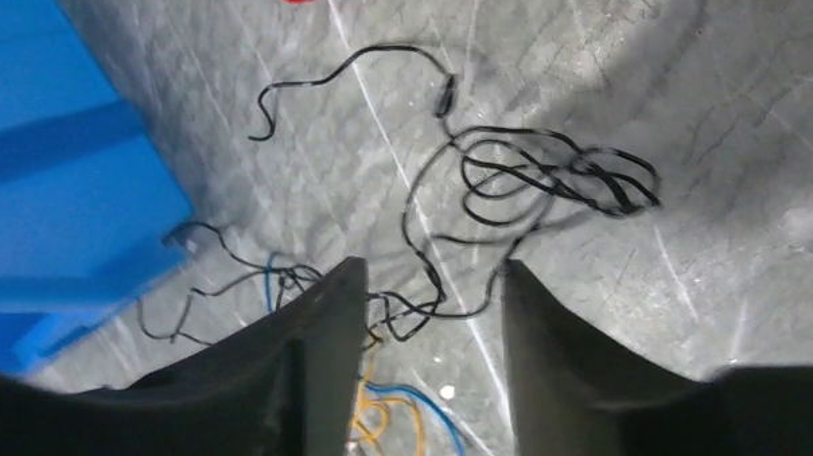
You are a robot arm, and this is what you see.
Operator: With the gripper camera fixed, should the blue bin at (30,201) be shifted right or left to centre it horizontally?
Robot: Right.
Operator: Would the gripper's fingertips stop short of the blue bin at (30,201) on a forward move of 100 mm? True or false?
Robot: False.
